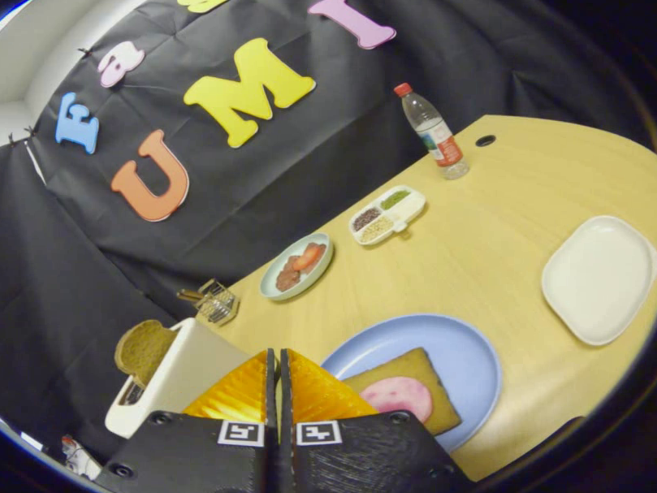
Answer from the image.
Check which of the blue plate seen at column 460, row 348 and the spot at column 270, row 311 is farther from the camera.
the spot at column 270, row 311
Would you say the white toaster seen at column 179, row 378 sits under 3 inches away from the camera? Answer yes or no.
no
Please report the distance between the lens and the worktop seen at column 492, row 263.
280 millimetres
